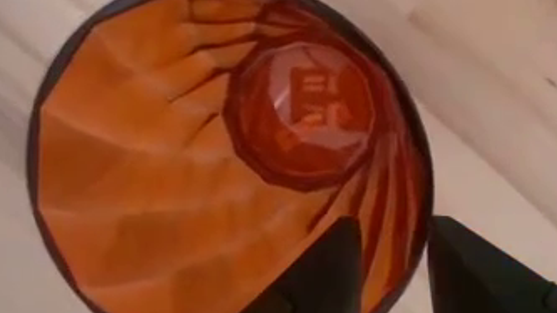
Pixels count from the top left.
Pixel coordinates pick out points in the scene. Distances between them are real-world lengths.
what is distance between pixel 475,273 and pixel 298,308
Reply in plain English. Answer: A string stretched from pixel 475,273 to pixel 298,308 would measure 2.9 cm.
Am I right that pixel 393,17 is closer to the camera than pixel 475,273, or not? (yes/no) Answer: no
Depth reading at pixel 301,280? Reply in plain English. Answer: The camera is separated from pixel 301,280 by 7.6 cm.
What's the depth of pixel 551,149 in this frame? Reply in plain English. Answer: The range from the camera to pixel 551,149 is 21.1 cm.
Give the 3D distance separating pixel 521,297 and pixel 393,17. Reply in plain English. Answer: The distance of pixel 521,297 from pixel 393,17 is about 16.4 cm.
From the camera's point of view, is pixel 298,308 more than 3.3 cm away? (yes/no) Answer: yes
